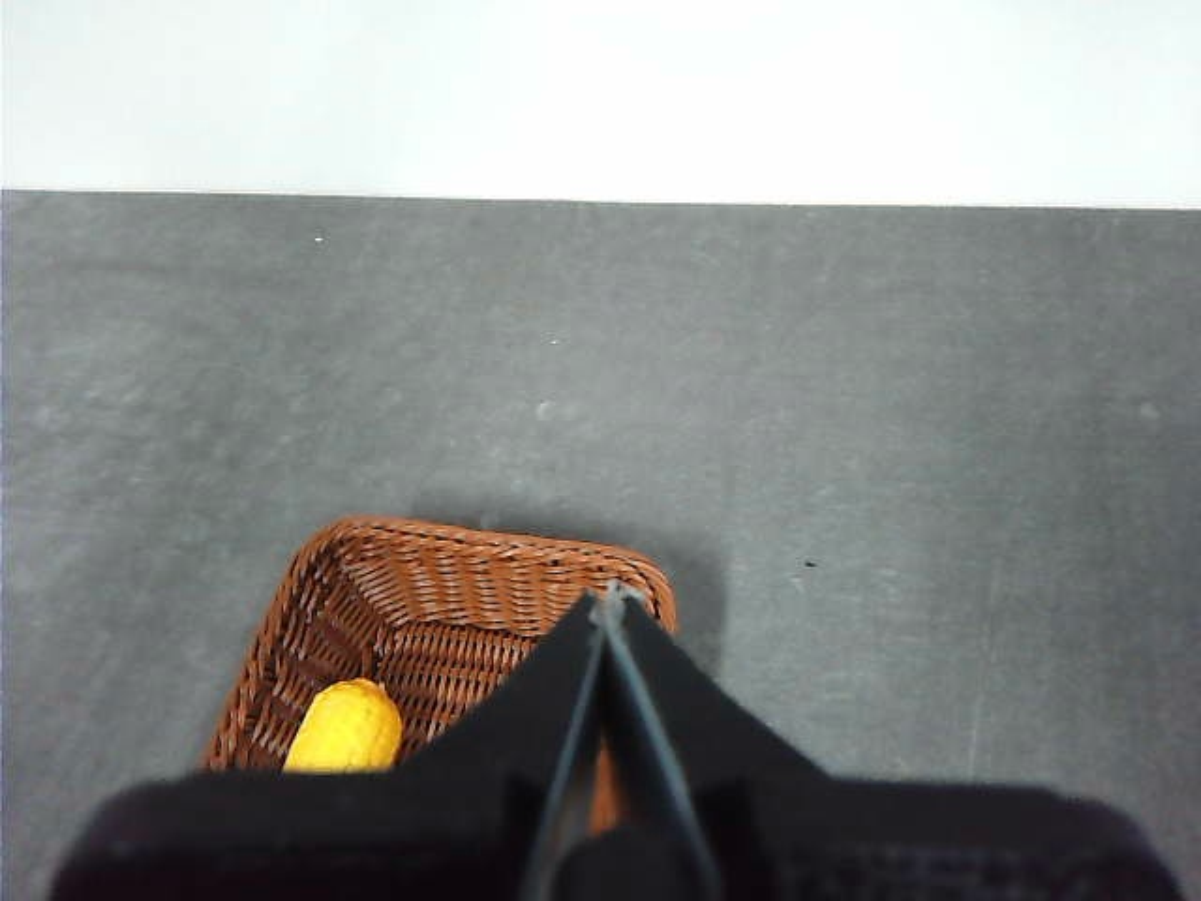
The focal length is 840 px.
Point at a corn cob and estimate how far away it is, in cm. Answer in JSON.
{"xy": [344, 731], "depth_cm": 37.7}
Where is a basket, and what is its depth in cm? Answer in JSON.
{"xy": [432, 603], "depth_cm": 44.5}
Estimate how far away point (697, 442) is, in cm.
51.2
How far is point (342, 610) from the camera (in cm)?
43.0
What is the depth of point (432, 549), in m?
0.418
